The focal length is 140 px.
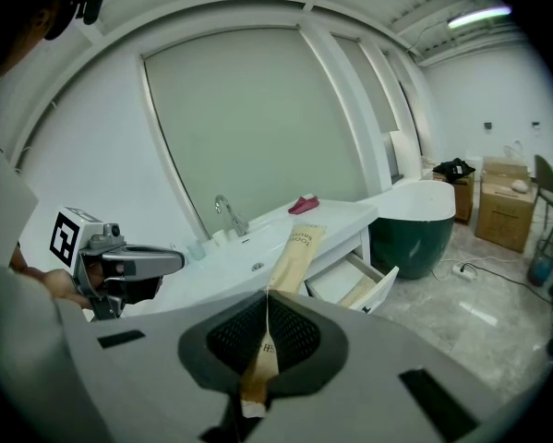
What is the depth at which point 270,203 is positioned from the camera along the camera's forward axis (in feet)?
3.431

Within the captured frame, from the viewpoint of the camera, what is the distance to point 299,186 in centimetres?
109.6

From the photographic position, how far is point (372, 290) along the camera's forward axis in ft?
1.196

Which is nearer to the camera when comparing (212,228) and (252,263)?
(252,263)

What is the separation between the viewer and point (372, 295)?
1.164 feet

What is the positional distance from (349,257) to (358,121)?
1271 millimetres

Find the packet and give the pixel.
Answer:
(292, 253)

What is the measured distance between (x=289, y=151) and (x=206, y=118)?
661 millimetres

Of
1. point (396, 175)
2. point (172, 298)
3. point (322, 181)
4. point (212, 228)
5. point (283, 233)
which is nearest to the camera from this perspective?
point (172, 298)

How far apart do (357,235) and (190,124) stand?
1209 millimetres

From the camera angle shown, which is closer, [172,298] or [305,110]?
[172,298]

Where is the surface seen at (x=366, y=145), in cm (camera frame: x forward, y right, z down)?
(111.7, 86.7, -72.7)

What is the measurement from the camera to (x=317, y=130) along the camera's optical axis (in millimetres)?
1059

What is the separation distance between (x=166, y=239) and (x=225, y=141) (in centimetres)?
76.1

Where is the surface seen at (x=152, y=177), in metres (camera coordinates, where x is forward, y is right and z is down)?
(0.634, -0.723, -0.263)

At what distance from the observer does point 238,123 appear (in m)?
0.867

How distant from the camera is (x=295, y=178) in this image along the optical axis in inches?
42.35

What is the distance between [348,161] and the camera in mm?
1212
